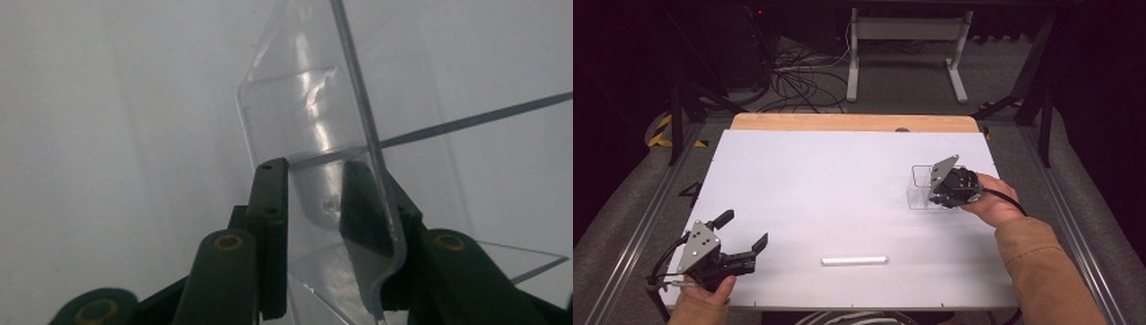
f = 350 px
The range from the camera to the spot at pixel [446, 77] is 193mm.
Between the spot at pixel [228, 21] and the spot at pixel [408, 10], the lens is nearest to the spot at pixel [228, 21].
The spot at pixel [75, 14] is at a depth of 140mm.
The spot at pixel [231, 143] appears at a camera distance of 155mm.
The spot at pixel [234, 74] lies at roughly 158mm from the camera.
